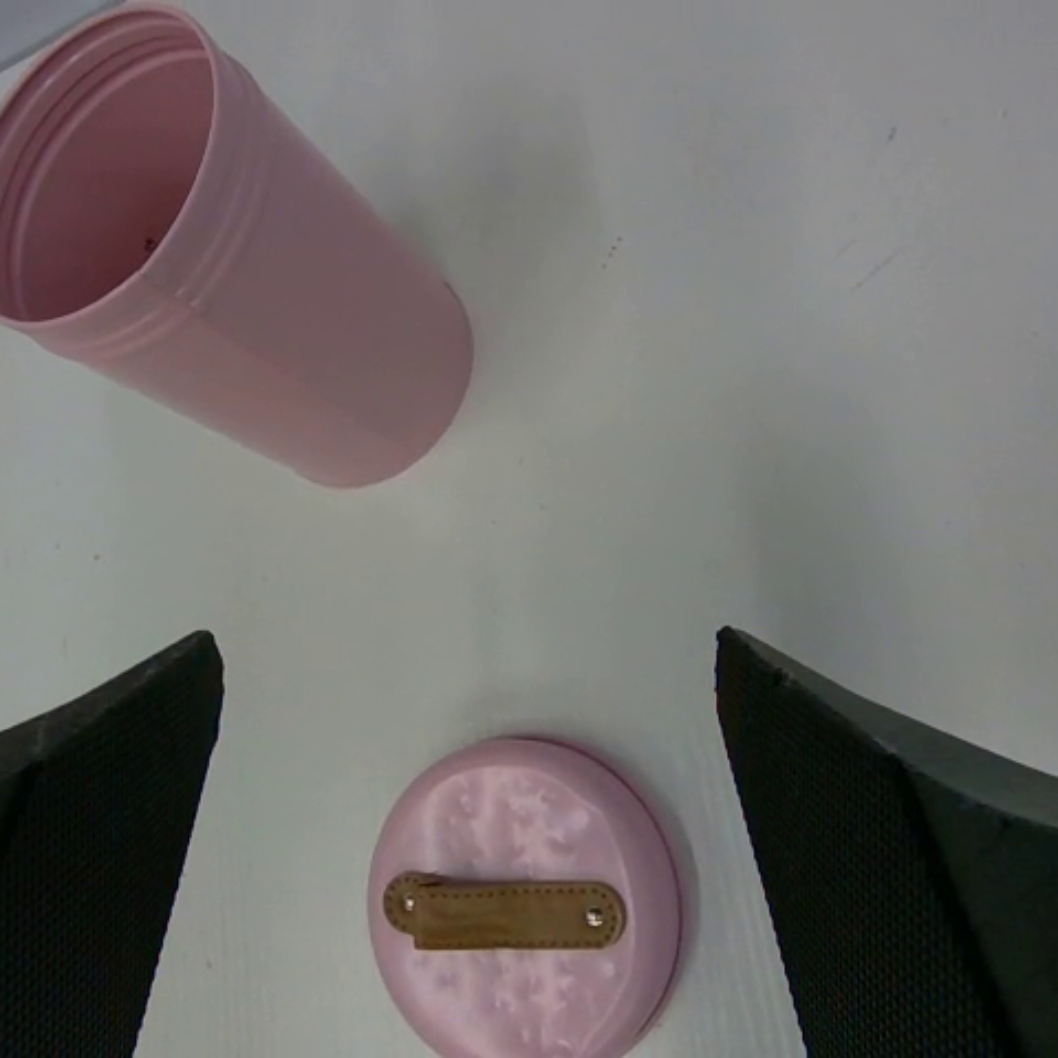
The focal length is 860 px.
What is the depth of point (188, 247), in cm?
22.5
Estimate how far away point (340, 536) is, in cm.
36.3
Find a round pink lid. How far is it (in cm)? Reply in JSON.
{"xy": [510, 810], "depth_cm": 28.1}
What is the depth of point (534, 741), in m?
0.294
